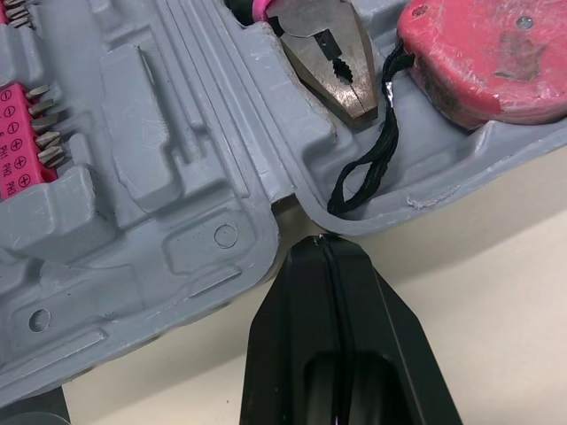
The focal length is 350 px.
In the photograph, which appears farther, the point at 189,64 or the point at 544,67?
the point at 189,64

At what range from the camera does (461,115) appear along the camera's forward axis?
107mm

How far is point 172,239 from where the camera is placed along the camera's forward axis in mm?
112

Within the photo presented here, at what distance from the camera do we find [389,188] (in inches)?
4.14

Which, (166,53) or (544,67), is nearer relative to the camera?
(544,67)

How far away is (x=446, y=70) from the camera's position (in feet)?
0.34

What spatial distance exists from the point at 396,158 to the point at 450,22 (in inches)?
1.78

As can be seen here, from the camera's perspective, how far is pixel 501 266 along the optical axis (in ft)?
0.34

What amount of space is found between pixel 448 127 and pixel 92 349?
125mm

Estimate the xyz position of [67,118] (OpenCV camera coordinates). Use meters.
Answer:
(-0.082, -0.036, 0.131)

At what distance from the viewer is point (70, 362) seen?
0.10m

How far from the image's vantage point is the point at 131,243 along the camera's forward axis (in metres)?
0.11

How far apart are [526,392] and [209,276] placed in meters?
0.09

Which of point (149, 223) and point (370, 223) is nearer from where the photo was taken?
point (370, 223)

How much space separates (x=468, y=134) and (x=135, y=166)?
0.11m

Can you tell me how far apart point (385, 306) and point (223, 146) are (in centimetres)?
7.0

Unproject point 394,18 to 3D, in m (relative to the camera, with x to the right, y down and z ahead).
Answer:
(0.039, -0.070, 0.123)

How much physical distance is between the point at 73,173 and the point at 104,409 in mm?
77

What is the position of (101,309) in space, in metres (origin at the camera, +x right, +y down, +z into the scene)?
(-0.058, 0.030, 0.111)

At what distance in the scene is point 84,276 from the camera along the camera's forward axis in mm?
114

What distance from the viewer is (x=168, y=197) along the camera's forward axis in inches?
4.41
